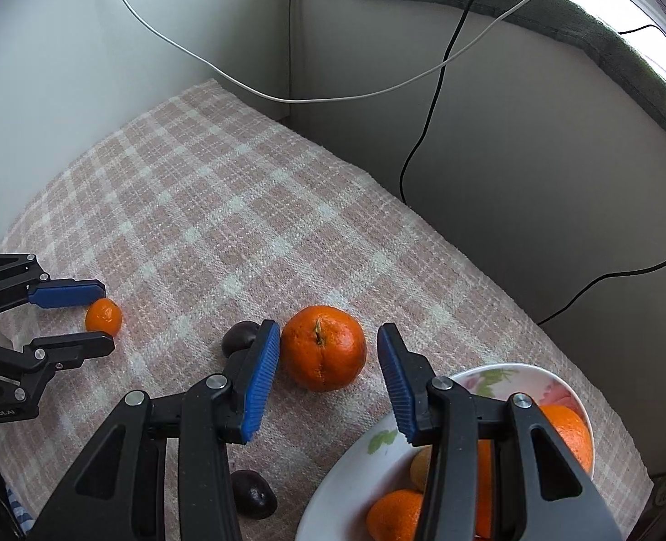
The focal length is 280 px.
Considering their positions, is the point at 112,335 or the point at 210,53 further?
the point at 210,53

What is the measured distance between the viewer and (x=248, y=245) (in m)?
0.17

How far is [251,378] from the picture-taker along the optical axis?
0.08 m

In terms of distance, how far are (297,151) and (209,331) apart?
15.2 centimetres

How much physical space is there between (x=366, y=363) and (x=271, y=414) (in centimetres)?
5.7

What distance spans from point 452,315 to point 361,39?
300 mm

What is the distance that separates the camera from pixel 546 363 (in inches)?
5.88

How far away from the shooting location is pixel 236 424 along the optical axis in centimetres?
6.5

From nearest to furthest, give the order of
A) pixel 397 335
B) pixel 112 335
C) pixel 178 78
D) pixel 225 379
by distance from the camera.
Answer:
pixel 225 379, pixel 397 335, pixel 112 335, pixel 178 78

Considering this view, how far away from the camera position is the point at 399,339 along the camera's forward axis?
0.11 meters

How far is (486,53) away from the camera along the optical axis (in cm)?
15.8

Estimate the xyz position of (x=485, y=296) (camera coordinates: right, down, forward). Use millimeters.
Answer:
(103, 18, 169)

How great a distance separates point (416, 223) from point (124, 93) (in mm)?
338

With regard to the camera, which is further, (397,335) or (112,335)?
(112,335)

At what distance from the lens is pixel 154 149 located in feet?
0.68

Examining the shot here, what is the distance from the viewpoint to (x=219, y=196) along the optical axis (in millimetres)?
186

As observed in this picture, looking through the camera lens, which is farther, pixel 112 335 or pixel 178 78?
pixel 178 78

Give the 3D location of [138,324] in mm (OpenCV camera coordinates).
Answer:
(-119, 35, 140)

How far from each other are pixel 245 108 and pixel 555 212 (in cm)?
32.6

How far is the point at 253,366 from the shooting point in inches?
3.39

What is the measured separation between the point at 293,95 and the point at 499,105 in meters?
0.33

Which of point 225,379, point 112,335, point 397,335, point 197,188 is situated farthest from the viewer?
point 197,188

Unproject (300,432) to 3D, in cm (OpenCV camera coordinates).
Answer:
(-1.6, 8.3, 12.5)
